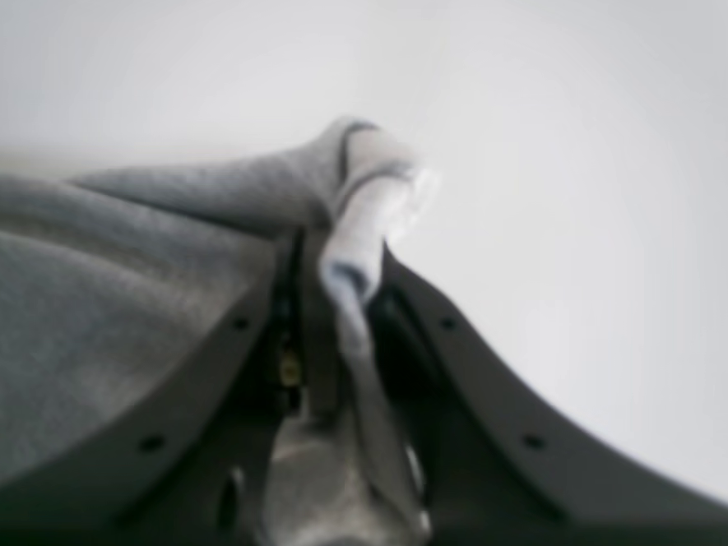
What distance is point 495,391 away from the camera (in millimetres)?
68

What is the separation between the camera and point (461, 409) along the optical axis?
6.7 centimetres

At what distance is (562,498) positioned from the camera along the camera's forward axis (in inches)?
1.97

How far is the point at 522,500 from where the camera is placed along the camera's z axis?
0.177 ft

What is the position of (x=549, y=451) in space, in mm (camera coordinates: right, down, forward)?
(23, 23, 57)

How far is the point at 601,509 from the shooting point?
0.049 m

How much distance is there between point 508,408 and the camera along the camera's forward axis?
65 millimetres

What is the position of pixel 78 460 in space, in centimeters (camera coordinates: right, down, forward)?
(-3.5, 2.3, 5.3)

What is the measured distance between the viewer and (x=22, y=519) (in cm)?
4.5

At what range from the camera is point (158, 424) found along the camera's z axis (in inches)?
2.36

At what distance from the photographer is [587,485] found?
0.171ft
